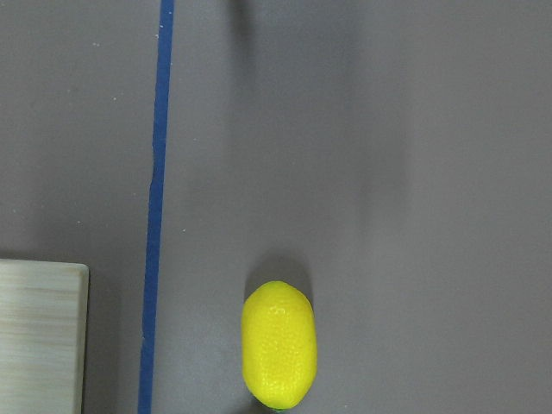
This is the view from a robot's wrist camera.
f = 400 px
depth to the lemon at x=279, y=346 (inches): 10.2
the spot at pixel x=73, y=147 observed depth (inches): 11.5
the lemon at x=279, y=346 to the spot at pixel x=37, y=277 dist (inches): 6.9
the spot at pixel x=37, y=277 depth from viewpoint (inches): 11.0
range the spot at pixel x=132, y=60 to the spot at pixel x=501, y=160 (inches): 11.4
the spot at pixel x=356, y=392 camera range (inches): 11.9
